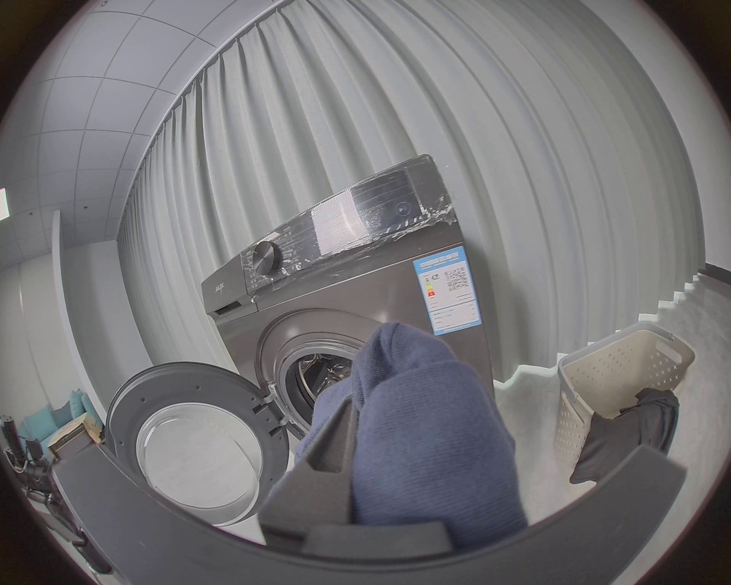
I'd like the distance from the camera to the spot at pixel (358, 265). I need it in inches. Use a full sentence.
The range from the camera to the spot at pixel (358, 265) is 10.9 inches.
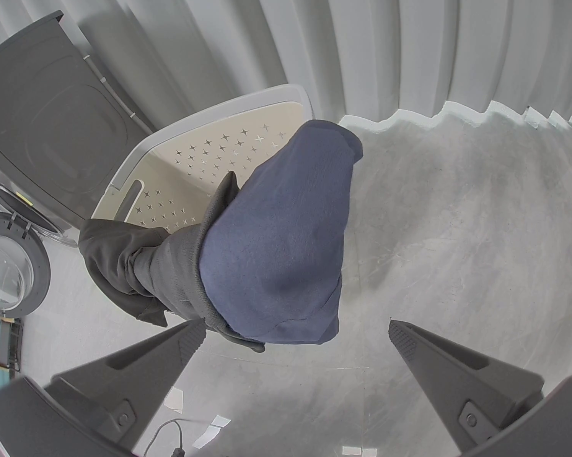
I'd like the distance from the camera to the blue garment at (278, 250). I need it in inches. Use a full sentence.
The range from the camera to the blue garment at (278, 250) is 4.3 inches.
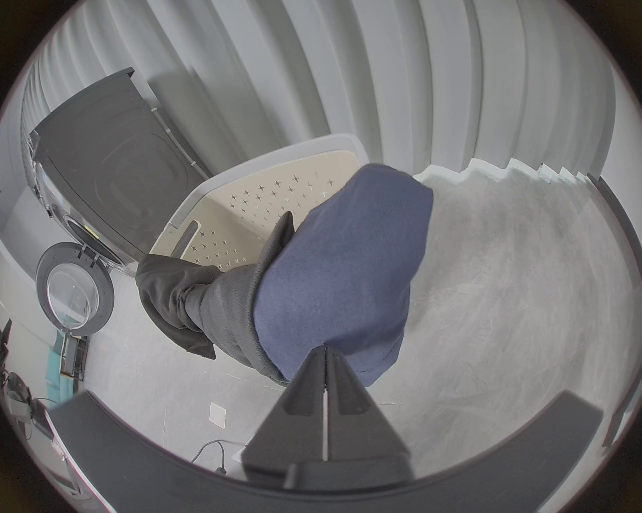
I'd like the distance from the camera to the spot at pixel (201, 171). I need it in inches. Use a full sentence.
The range from the camera to the spot at pixel (201, 171) is 21.4 inches.
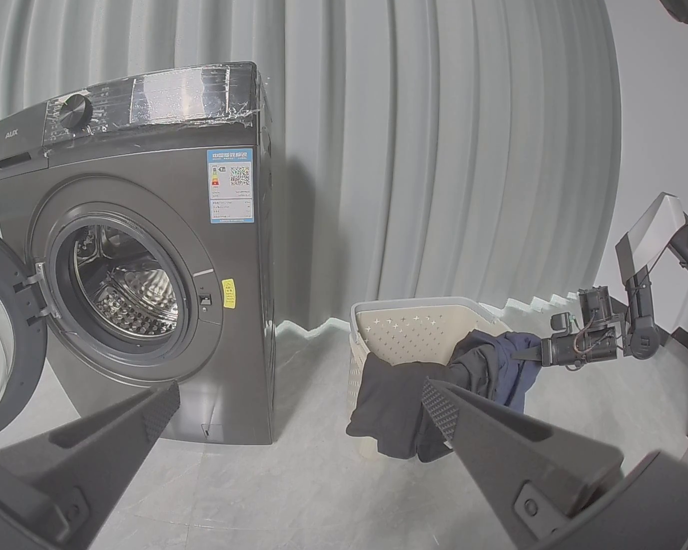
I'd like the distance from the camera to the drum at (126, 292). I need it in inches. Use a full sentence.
The range from the camera to the drum at (126, 292) is 23.8 inches.
